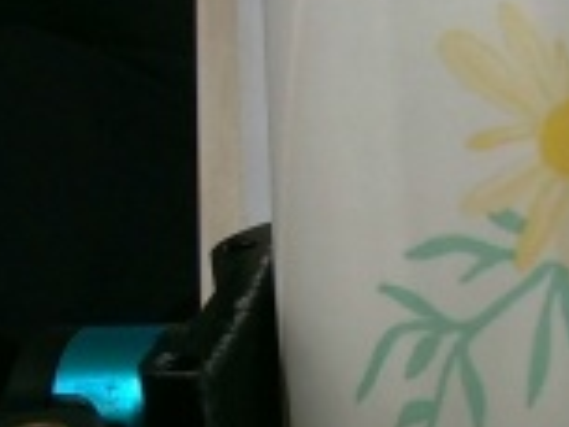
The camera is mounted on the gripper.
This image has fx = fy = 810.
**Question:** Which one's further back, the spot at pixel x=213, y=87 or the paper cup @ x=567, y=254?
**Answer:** the spot at pixel x=213, y=87

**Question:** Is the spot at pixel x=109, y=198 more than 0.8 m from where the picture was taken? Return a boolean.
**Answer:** false

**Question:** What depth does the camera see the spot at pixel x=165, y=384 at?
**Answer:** 0.070 m

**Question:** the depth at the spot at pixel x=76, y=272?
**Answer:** 0.422 m

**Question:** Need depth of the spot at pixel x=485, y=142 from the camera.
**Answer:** 0.058 m

